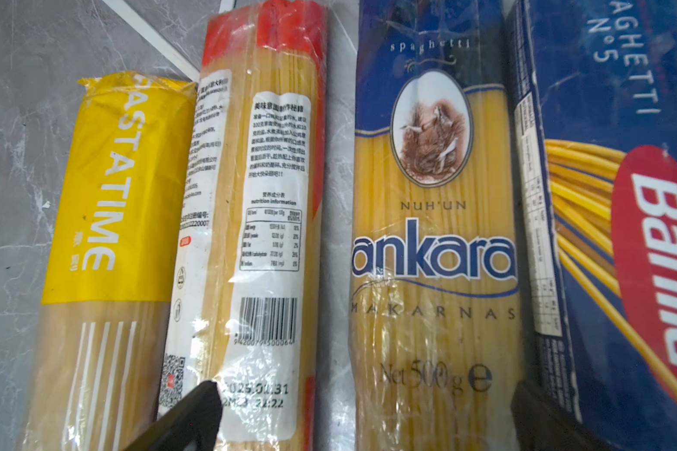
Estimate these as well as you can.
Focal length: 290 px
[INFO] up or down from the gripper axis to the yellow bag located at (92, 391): Down.
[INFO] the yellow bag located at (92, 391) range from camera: 5.9 inches.
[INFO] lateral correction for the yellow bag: Left.
